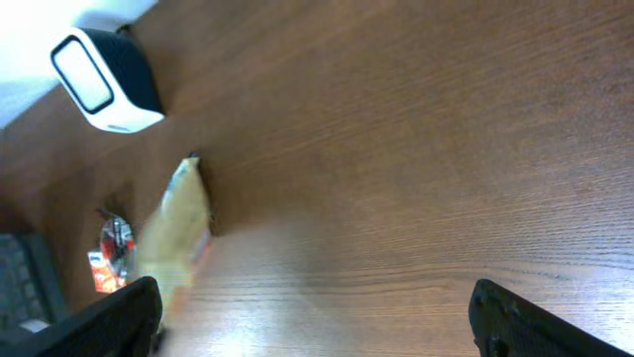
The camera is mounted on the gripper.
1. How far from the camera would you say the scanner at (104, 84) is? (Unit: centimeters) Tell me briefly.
Looks like 39.3 centimeters.
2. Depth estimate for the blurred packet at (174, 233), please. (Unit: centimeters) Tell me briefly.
43.0 centimeters or so.
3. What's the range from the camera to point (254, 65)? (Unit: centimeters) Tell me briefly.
Approximately 37.4 centimeters.
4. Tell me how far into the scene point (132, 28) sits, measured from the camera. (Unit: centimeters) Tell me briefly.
45.7 centimeters, roughly.
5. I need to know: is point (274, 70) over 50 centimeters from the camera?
No
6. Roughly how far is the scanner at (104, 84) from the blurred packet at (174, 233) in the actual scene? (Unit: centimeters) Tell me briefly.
Just about 20.6 centimeters.
